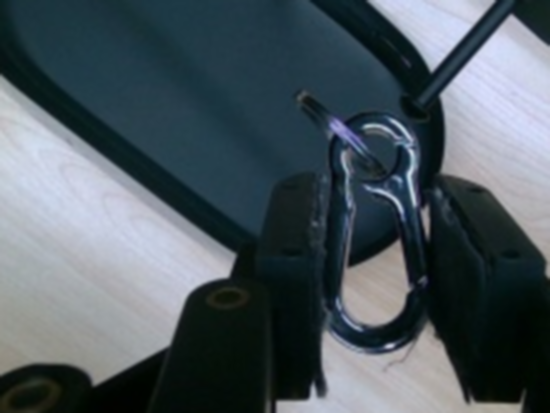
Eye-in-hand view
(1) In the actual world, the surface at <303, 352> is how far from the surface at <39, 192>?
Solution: roughly 28.8 centimeters
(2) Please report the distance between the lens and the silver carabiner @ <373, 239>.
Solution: roughly 31.6 centimeters
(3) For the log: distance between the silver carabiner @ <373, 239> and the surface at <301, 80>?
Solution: roughly 10.5 centimeters
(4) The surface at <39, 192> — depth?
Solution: roughly 32.8 centimeters
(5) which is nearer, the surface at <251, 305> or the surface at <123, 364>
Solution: the surface at <251, 305>
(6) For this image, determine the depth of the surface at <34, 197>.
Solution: roughly 32.8 centimeters
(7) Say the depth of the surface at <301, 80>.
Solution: roughly 31.3 centimeters
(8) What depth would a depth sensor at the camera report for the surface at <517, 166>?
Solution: roughly 31.2 centimeters
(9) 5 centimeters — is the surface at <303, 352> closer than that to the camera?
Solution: nope
